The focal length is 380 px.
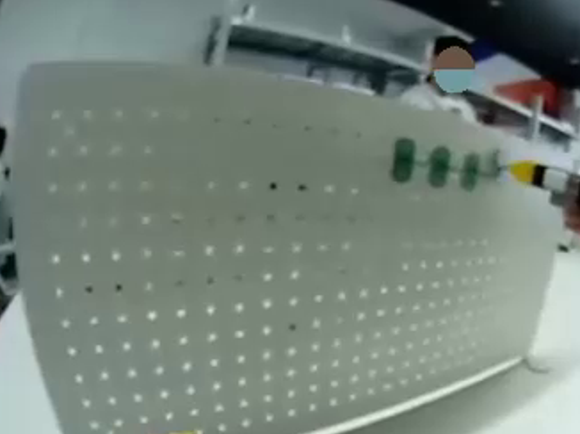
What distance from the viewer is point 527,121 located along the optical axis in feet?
10.819

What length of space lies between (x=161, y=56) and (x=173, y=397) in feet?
8.692

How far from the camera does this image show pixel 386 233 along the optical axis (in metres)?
0.364

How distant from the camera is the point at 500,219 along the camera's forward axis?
1.422 feet

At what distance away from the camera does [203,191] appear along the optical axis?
0.290m

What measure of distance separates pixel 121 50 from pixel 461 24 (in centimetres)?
303.8

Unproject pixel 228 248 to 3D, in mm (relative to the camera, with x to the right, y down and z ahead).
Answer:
(-51, 24, 306)

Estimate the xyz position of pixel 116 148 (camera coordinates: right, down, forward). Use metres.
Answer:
(-0.131, -0.052, 0.257)

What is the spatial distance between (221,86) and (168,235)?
0.118m

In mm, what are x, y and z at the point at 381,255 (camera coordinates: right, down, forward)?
(91, 38, 367)

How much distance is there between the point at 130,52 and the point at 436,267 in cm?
267.3

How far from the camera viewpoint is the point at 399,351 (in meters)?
0.406

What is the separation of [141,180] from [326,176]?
15.5 cm

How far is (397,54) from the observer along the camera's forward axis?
3113 millimetres

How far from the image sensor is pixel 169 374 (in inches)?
11.91

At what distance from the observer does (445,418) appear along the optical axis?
15.92 inches

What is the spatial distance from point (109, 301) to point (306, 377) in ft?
0.683

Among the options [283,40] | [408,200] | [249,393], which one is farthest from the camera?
[283,40]

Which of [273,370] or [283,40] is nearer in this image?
[273,370]

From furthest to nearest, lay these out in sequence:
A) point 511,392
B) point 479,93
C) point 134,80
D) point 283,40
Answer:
point 479,93 → point 283,40 → point 511,392 → point 134,80

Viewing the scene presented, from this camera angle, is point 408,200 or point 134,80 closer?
point 134,80

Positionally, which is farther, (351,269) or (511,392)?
(511,392)

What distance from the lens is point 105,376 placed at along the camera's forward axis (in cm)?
28.0
